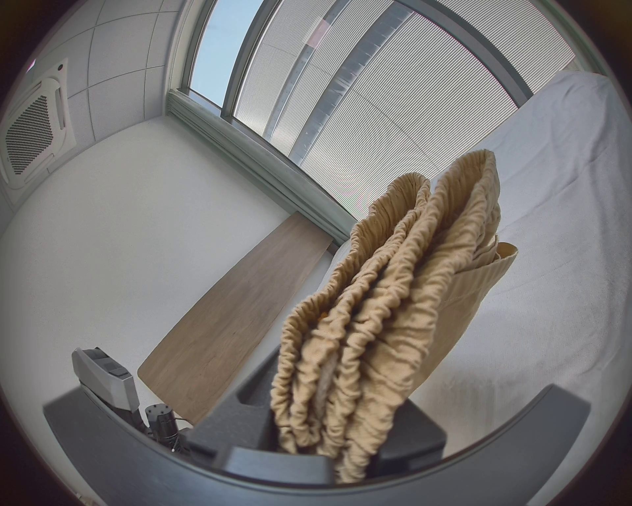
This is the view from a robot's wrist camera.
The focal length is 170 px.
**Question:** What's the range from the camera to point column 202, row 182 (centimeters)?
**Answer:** 115.1cm

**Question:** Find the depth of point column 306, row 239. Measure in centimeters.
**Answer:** 130.3cm

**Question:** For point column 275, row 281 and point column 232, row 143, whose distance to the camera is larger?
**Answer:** point column 232, row 143

